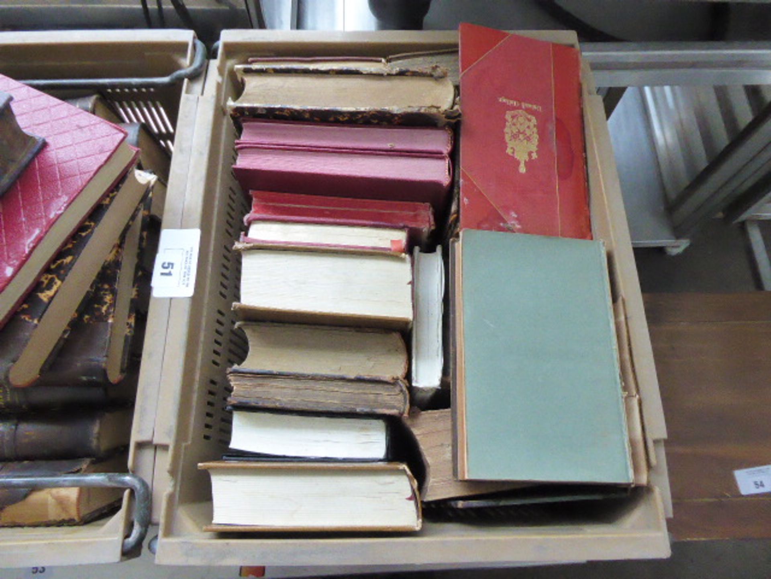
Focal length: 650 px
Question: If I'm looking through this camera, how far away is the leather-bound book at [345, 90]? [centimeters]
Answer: approx. 62.8 cm

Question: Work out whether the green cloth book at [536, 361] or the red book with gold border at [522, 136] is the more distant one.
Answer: the red book with gold border

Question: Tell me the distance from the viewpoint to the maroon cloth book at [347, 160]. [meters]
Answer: approx. 0.613 m

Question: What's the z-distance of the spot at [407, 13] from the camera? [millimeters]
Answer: approx. 760 mm

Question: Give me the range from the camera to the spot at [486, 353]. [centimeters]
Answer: approx. 54.9 cm

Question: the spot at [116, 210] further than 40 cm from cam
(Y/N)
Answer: Y

